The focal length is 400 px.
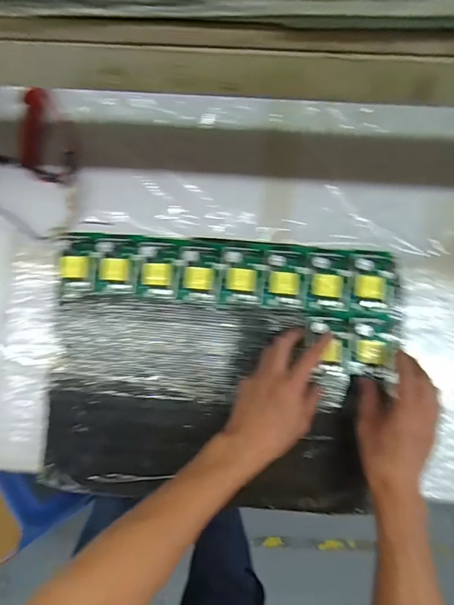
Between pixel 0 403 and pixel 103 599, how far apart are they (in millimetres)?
373

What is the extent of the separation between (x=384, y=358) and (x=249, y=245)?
0.23m

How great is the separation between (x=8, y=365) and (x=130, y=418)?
20.8 cm

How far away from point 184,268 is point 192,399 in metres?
0.18

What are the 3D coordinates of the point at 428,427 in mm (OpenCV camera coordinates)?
(231, 143, 459)

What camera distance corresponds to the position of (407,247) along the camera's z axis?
1.961 ft

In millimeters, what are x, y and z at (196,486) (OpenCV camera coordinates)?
(-32, 192, 418)

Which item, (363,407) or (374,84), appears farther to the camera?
(363,407)

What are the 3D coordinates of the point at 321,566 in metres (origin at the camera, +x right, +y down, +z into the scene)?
(0.304, 0.853, 1.298)

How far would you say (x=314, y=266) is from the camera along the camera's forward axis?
1.744 feet

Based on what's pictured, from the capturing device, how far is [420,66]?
19.3 cm

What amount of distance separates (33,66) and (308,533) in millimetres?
1482

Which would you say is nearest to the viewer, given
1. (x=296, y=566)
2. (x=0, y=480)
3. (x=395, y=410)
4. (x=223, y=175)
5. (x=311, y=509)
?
(x=395, y=410)

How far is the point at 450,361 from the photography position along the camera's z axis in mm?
590

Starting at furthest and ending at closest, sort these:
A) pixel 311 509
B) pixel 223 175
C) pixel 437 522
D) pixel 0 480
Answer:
pixel 437 522 → pixel 0 480 → pixel 223 175 → pixel 311 509

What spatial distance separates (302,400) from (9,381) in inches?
17.05

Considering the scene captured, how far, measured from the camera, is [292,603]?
128.5 cm

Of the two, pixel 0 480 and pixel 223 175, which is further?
pixel 0 480

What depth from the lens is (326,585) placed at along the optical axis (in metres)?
1.28

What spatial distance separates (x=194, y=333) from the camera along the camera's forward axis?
55.8 centimetres

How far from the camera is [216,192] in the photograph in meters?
0.62

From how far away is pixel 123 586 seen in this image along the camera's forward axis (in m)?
0.35

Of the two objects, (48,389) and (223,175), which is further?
(223,175)
